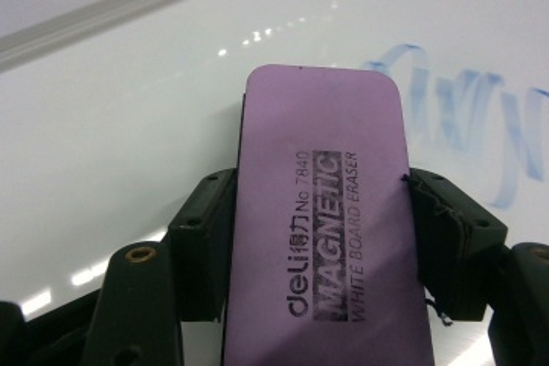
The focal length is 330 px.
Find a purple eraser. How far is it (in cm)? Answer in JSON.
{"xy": [327, 308], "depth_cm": 7.6}
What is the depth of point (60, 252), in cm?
11.3
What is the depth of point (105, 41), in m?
0.147
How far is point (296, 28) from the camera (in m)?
0.155
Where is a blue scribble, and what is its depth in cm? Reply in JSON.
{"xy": [464, 93], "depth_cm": 14.5}
